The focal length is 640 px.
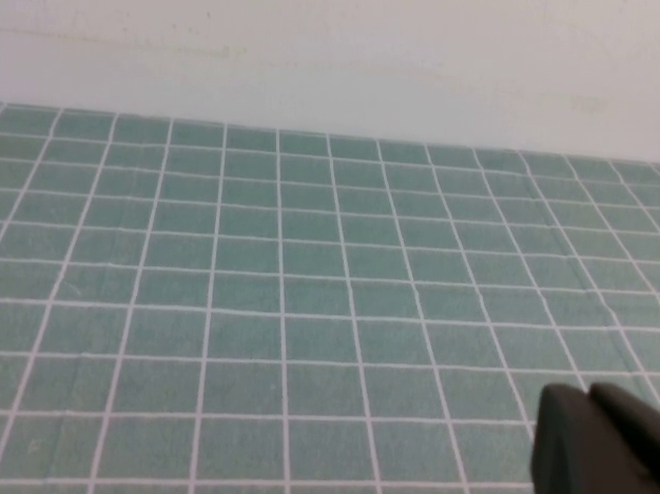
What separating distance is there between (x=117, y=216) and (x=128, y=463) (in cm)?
18.6

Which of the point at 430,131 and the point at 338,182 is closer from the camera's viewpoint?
the point at 338,182

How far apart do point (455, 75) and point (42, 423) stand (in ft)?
1.365

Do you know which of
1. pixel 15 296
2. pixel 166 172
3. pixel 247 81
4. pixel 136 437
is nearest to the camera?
pixel 136 437

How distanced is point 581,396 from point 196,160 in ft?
1.399

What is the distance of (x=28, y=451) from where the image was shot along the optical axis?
29.4cm

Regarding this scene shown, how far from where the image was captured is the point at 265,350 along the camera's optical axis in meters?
0.364

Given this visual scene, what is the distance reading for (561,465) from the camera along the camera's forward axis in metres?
0.096

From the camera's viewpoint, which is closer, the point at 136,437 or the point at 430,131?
the point at 136,437

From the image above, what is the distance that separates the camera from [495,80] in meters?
0.556

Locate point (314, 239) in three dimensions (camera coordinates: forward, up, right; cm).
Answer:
(44.8, 0.5, -1.1)

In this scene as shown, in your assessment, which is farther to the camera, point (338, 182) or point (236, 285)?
point (338, 182)

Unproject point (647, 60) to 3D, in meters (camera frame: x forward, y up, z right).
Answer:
(0.562, 0.162, 0.276)

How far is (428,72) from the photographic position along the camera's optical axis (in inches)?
21.41

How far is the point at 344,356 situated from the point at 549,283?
6.93 inches

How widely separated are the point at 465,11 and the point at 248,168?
214 mm

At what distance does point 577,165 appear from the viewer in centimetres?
59.9

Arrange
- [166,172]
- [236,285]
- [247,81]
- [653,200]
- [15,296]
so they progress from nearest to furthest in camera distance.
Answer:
1. [15,296]
2. [236,285]
3. [166,172]
4. [247,81]
5. [653,200]

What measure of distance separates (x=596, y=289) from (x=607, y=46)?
0.222 m

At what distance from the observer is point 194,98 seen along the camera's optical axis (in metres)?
0.533

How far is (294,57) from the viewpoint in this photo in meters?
0.522

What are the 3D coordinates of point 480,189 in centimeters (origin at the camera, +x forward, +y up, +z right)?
(53.8, 4.9, 12.6)

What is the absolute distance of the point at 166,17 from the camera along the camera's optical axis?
19.34 inches
